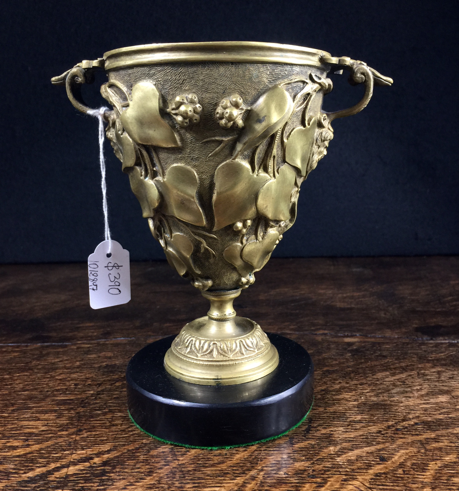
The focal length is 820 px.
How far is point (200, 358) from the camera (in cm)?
39.3
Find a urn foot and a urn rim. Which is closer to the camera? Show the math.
Urn foot: at (221, 346), depth ≈ 39.4 cm
Urn rim: at (213, 54), depth ≈ 33.9 cm
Compare the depths: 33.9 < 39.4
Answer: urn rim
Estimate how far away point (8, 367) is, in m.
0.45
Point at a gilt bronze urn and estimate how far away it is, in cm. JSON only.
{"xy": [219, 172], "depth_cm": 35.2}
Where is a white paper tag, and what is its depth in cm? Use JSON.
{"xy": [109, 275], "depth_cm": 41.2}
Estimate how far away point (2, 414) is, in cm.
39.7
